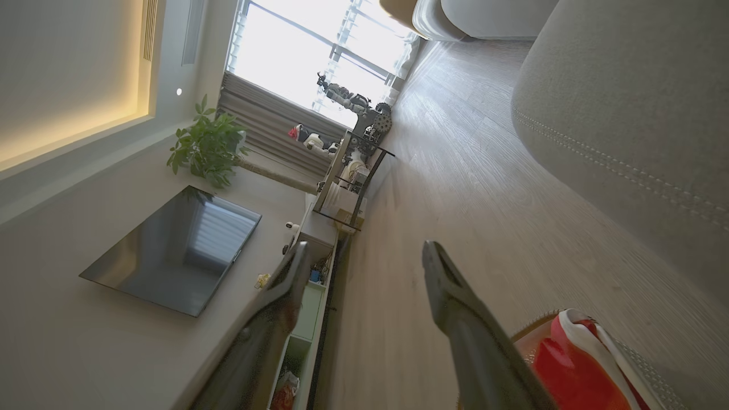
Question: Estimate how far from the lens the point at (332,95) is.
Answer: I'd say 323.2 centimeters.

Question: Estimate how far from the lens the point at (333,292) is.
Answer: I'd say 258.8 centimeters.

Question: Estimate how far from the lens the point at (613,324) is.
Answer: I'd say 45.7 centimeters.

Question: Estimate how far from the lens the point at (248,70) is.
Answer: I'd say 380.9 centimeters.

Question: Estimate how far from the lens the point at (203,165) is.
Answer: I'd say 339.2 centimeters.

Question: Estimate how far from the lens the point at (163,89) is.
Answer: I'd say 328.9 centimeters.

